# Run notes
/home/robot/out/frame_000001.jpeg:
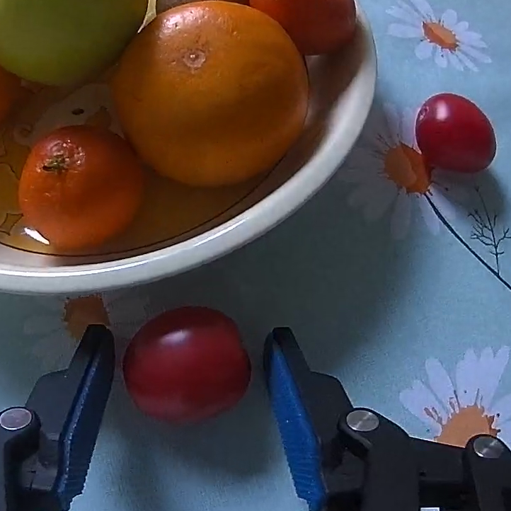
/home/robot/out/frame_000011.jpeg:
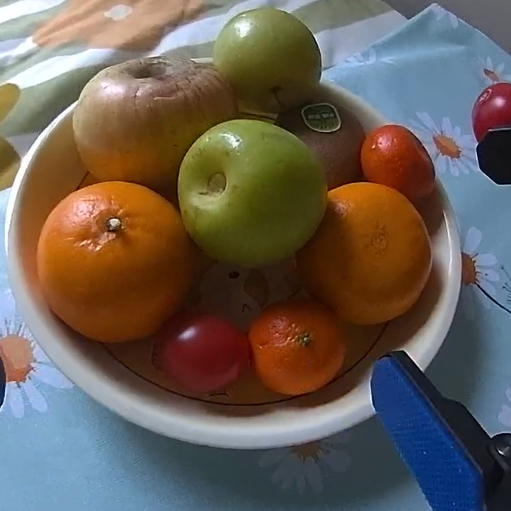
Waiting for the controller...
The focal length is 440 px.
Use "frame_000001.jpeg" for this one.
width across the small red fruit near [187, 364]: 0.03 m
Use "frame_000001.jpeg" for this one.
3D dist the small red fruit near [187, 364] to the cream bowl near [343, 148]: 0.07 m
